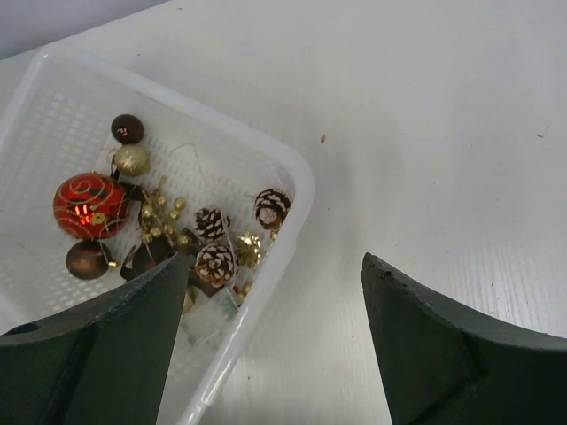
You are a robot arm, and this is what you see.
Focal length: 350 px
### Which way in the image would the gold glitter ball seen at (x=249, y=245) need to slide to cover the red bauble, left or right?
left

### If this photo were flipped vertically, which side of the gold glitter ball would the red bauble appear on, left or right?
left

